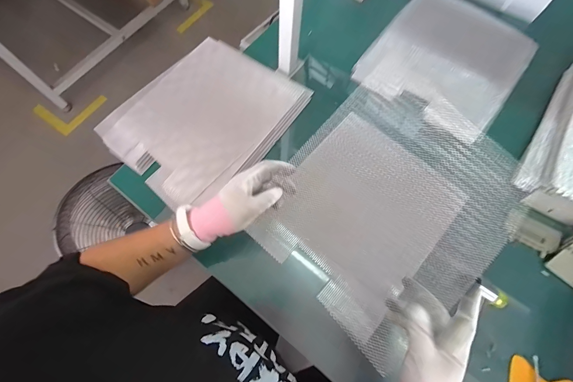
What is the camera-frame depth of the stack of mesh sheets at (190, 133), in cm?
61.7
